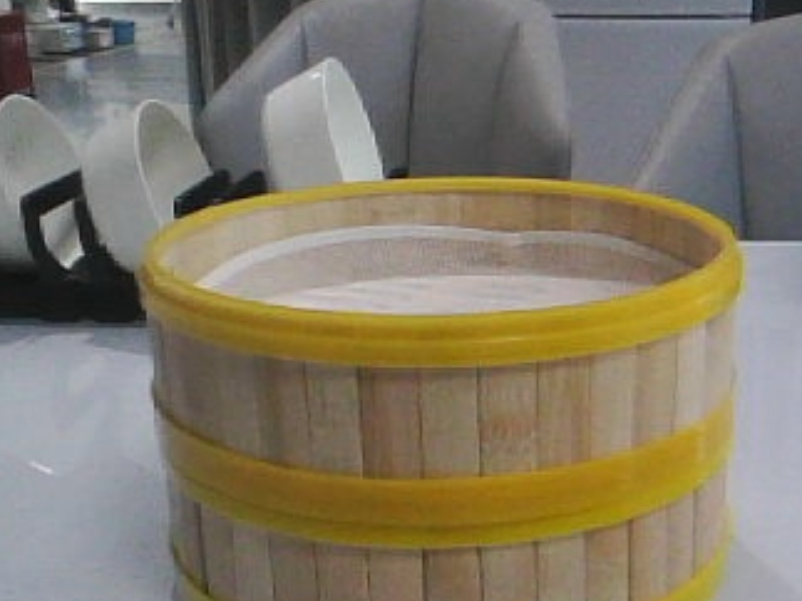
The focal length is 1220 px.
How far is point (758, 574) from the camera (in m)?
0.479
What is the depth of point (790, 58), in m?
1.099
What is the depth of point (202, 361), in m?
0.385
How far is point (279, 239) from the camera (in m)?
0.523
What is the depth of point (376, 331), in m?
0.358
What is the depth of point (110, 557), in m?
0.498
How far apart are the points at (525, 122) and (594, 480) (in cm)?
115.2
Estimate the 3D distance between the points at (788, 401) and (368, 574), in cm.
33.1
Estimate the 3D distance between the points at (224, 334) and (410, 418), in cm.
6.4
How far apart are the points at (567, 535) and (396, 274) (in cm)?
20.4
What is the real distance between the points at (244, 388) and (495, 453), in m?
0.080
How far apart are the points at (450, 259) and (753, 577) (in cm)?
20.2
